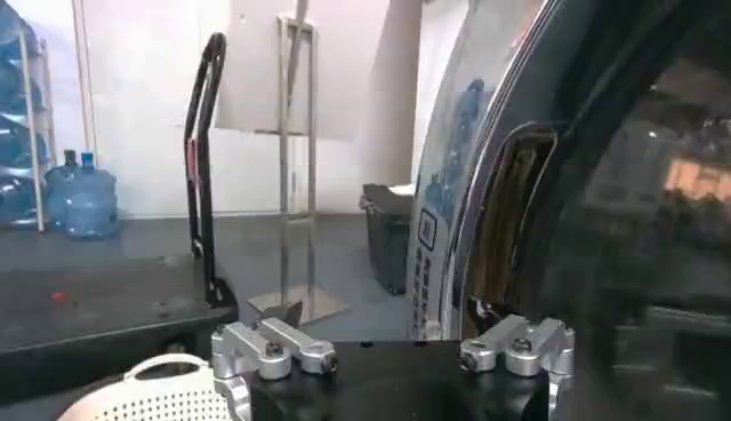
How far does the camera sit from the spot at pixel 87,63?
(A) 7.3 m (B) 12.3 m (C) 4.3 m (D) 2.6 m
(D) 2.6 m
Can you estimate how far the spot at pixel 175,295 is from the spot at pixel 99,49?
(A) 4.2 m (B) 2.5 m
(B) 2.5 m
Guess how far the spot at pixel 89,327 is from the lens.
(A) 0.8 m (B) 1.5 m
(A) 0.8 m
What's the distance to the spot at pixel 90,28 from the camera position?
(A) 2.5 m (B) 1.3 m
(A) 2.5 m
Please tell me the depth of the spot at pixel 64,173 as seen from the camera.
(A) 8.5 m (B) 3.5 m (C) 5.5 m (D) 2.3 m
(D) 2.3 m
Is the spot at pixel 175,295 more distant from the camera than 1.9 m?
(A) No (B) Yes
(A) No
